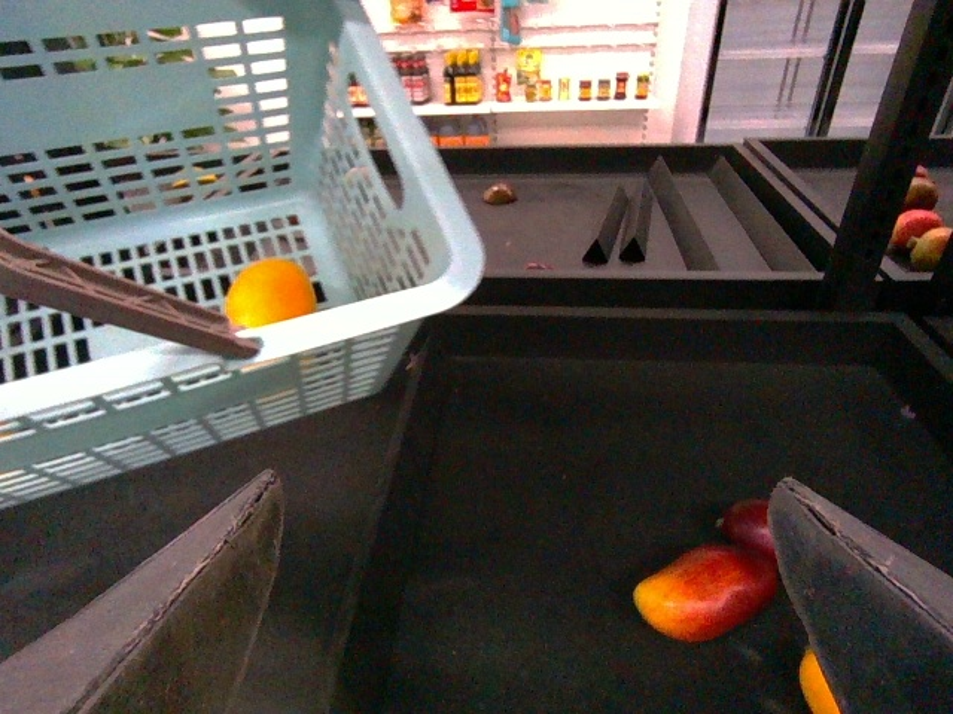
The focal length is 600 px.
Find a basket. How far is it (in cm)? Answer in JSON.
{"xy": [183, 142], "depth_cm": 42.9}
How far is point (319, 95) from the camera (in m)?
0.425
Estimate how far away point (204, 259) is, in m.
0.478
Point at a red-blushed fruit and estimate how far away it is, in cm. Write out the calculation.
Position in the image: (709, 591)
Edges: (651, 624), (766, 558)
Apparent size = sqrt((766 - 651)^2 + (624 - 558)^2) = 133 px
Real size ≈ 11.4 cm
Distance from the camera = focal length * real size / apparent size = 600 * 11.4 / 133 = 51.4 cm
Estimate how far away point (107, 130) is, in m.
0.405
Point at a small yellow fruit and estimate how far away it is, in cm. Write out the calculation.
Position in the image: (273, 290)
Edges: (225, 302), (309, 280)
Apparent size = sqrt((309 - 225)^2 + (302 - 280)^2) = 87 px
Real size ≈ 5.8 cm
Distance from the camera = focal length * real size / apparent size = 600 * 5.8 / 87 = 40.0 cm
